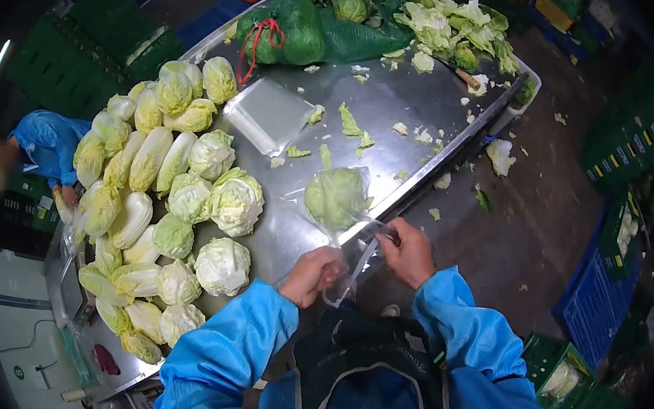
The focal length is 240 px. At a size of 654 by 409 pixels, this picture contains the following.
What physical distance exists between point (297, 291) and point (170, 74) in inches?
31.12

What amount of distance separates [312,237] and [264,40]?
61.5 cm

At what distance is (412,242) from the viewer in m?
0.336

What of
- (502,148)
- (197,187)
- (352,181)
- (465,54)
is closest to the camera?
(352,181)

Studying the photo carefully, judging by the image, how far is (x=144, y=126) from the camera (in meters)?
0.585

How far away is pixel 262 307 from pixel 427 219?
1140 mm

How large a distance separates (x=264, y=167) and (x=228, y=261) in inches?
11.12

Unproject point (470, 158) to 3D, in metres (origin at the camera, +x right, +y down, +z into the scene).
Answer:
(0.856, -0.275, 1.249)

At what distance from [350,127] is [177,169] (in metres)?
0.514

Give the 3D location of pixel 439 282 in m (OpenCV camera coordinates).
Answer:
(0.162, 0.112, 0.308)

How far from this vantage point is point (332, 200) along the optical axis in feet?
1.496

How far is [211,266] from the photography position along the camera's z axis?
46.2cm

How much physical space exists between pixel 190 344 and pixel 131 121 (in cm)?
75.8

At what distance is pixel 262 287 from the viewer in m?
0.339

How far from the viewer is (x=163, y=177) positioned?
0.604 metres

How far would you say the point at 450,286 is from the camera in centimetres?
30.6

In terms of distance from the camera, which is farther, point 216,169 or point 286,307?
point 216,169

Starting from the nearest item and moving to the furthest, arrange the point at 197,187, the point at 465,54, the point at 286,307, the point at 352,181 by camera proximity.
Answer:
1. the point at 286,307
2. the point at 352,181
3. the point at 197,187
4. the point at 465,54

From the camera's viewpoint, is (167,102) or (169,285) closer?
(169,285)

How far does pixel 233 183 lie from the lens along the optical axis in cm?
52.5

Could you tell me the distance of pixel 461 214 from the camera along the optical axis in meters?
1.233

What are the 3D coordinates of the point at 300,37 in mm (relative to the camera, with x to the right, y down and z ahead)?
(-75, -486, 585)
